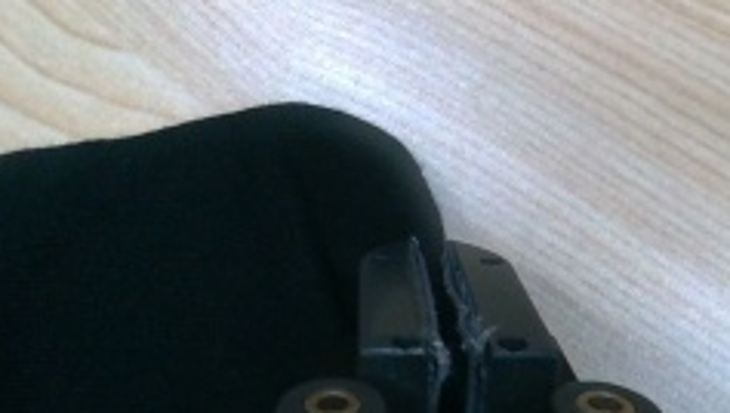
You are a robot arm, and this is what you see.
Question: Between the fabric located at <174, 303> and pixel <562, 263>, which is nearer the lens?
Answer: the fabric located at <174, 303>

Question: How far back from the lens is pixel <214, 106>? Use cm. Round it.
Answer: 13 centimetres

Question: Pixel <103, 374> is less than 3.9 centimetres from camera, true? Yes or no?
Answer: no

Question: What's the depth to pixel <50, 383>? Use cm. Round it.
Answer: 9 centimetres

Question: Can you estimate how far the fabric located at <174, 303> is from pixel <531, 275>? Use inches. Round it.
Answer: 2 inches

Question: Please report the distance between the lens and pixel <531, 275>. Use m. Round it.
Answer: 0.11 metres

